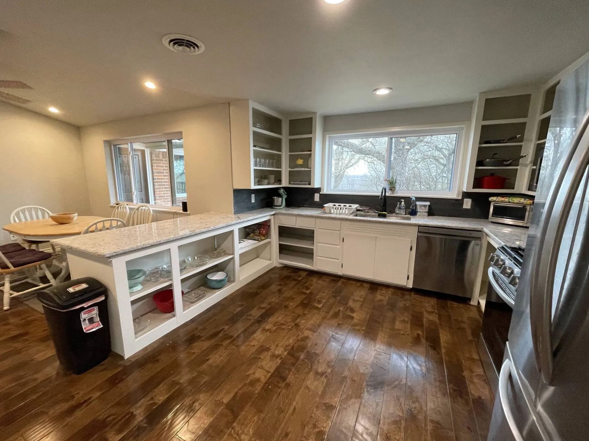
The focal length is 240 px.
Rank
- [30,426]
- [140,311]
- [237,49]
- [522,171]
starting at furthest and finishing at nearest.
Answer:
[522,171]
[140,311]
[237,49]
[30,426]

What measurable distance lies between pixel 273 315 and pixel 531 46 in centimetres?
288

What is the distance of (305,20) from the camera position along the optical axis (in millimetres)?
1482

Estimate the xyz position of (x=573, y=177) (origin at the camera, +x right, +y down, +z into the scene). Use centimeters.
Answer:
(60, -9, 54)

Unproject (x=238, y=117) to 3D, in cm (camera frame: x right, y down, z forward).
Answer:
(-69, -126, 296)

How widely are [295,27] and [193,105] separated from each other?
2120 mm

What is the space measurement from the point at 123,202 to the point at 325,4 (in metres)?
4.58

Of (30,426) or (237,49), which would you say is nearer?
(30,426)

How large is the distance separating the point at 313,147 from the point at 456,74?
5.72ft

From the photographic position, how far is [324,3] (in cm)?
134

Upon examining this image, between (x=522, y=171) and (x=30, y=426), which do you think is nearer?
(x=30, y=426)

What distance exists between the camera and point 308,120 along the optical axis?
3.66m

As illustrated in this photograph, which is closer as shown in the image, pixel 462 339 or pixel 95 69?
pixel 462 339

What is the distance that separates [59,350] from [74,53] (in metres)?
2.37

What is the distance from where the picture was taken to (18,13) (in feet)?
4.91

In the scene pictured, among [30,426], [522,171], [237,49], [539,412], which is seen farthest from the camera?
[522,171]

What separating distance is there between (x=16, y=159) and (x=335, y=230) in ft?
16.3

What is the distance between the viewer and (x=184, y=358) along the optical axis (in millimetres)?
1797

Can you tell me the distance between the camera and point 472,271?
2.57 meters

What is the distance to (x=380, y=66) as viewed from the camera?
2035 millimetres

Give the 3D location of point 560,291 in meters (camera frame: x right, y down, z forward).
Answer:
(0.64, 0.17, 0.60)

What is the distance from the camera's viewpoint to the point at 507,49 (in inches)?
68.7

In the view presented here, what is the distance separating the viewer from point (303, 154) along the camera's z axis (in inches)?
146
